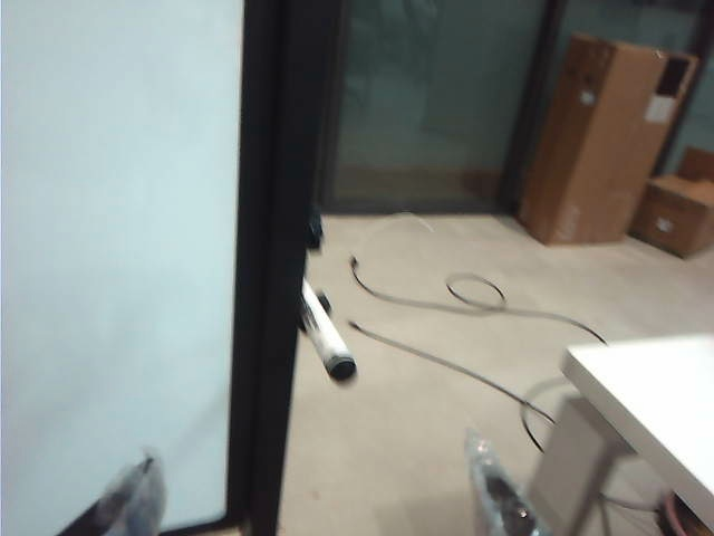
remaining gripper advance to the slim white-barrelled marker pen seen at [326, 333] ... 15.3 cm
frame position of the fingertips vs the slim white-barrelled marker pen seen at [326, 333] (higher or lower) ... lower
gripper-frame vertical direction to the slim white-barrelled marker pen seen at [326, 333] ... down
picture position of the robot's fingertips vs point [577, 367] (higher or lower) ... lower
